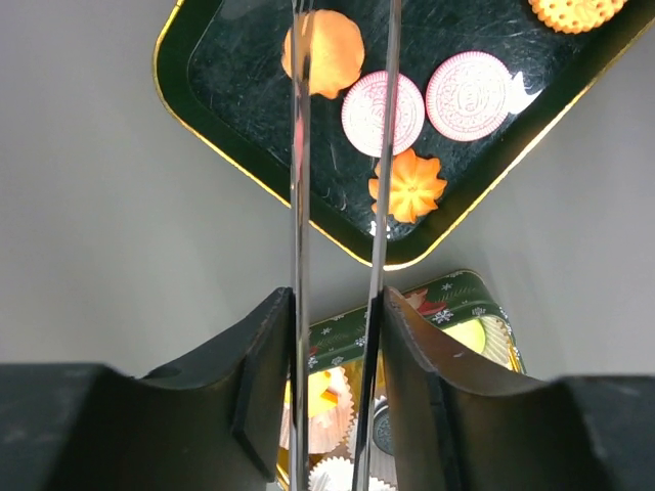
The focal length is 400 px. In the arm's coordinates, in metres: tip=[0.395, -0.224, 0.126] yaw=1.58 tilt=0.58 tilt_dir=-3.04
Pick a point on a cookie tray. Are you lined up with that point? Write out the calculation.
Cookie tray: at (221, 82)
Going straight down, the gripper lands at: (346, 234)
Offset right in the picture ≈ -0.070 m
Offset up in the picture ≈ 0.086 m
Picture right, in the arm's axes = (cos(yaw), sin(yaw)) = (cos(1.58), sin(1.58)) = (-0.009, 1.000)
Picture up, in the arm's axes = (-sin(yaw), cos(yaw)) = (-1.000, -0.009)
Move = offset right × picture right + offset up × picture up = -0.070 × (-0.009, 1.000) + 0.086 × (-1.000, -0.009) = (-0.085, -0.071) m
Target = tip + move = (0.395, -0.224) + (-0.085, -0.071) = (0.310, -0.295) m
Distance to move = √((-0.085)² + (-0.071)²) = 0.111 m
Lined up (within 0.02 m)? 0.111 ≥ 0.02, so no
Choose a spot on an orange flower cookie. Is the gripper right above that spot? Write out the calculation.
Orange flower cookie: at (417, 186)
Going straight down, the gripper lands at: (346, 234)
Offset right in the picture ≈ 0.039 m
Offset up in the picture ≈ 0.029 m
Picture right, in the arm's axes = (cos(yaw), sin(yaw)) = (cos(1.58), sin(1.58)) = (-0.009, 1.000)
Picture up, in the arm's axes = (-sin(yaw), cos(yaw)) = (-1.000, -0.009)
Move = offset right × picture right + offset up × picture up = 0.039 × (-0.009, 1.000) + 0.029 × (-1.000, -0.009) = (-0.029, 0.039) m
Target = tip + move = (0.395, -0.224) + (-0.029, 0.039) = (0.366, -0.185) m
Distance to move = √((-0.029)² + 0.039²) = 0.049 m
Lined up (within 0.02 m)? 0.049 ≥ 0.02, so no
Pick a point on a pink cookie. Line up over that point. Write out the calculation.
Pink cookie: at (469, 86)
Going straight down, the gripper lands at: (346, 234)
Offset right in the picture ≈ 0.065 m
Offset up in the picture ≈ 0.080 m
Picture right, in the arm's axes = (cos(yaw), sin(yaw)) = (cos(1.58), sin(1.58)) = (-0.009, 1.000)
Picture up, in the arm's axes = (-sin(yaw), cos(yaw)) = (-1.000, -0.009)
Move = offset right × picture right + offset up × picture up = 0.065 × (-0.009, 1.000) + 0.080 × (-1.000, -0.009) = (-0.081, 0.064) m
Target = tip + move = (0.395, -0.224) + (-0.081, 0.064) = (0.314, -0.160) m
Distance to move = √((-0.081)² + 0.064²) = 0.103 m
Lined up before moving (within 0.02 m)? 0.103 ≥ 0.02, so no
